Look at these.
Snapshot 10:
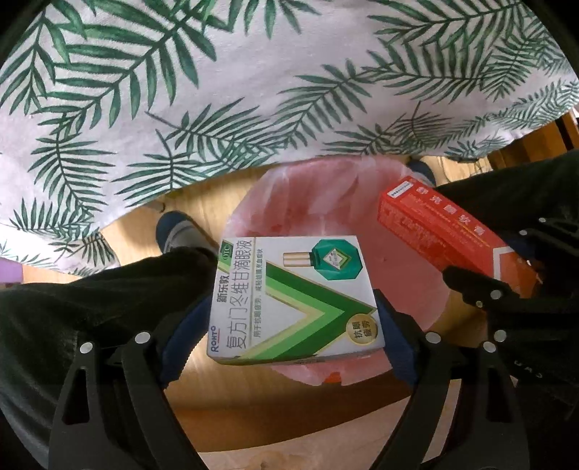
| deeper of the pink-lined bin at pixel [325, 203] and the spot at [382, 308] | The pink-lined bin at pixel [325, 203]. |
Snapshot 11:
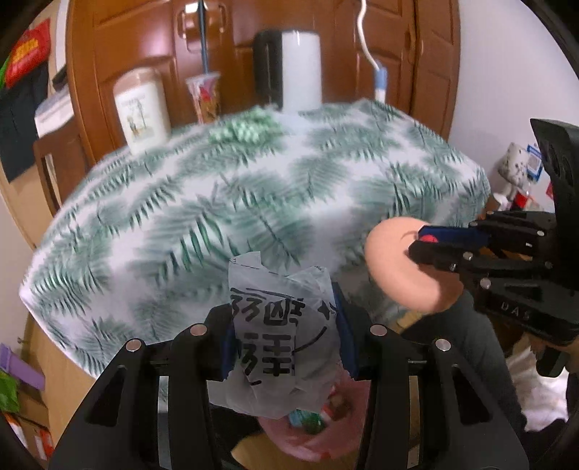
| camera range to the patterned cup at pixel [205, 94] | 41.4 cm. |
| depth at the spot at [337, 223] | 21.5 cm. |
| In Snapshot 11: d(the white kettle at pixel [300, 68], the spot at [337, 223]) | 42.7 cm. |
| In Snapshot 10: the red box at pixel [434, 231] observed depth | 12.7 cm. |
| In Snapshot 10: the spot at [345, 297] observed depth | 10.2 cm. |
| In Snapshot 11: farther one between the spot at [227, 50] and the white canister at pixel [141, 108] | The spot at [227, 50]. |
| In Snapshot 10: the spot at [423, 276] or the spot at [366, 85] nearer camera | The spot at [366, 85]. |
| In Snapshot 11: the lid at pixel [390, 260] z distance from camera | 13.7 cm. |
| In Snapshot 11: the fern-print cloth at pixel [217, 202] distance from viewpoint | 22.0 cm. |
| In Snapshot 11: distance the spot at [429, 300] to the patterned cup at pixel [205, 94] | 54.9 cm. |
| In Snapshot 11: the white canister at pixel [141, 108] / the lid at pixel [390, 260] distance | 49.5 cm. |
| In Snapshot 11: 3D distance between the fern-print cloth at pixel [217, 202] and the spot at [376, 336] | 19.5 cm. |
